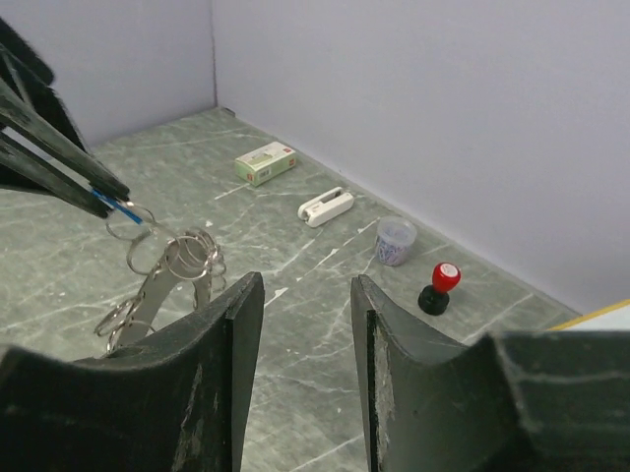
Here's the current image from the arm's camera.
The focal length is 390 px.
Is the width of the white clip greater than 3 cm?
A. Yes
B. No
A
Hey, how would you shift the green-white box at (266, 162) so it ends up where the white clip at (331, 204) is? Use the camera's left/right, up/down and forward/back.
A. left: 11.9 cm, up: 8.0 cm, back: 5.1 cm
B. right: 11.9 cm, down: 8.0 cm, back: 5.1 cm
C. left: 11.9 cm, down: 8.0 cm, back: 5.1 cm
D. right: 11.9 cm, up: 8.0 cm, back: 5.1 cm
B
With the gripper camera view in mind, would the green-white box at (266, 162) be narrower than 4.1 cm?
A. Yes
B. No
B
